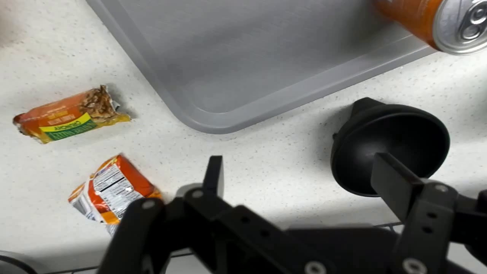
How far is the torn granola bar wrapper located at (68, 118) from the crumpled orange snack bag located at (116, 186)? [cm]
11.0
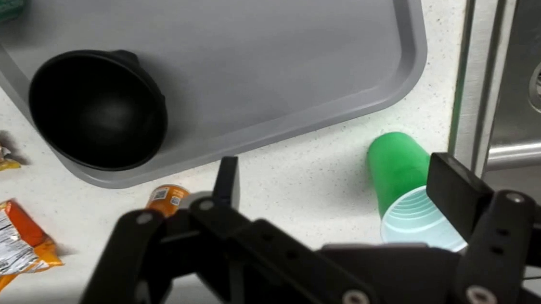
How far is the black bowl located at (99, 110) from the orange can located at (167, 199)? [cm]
12.7
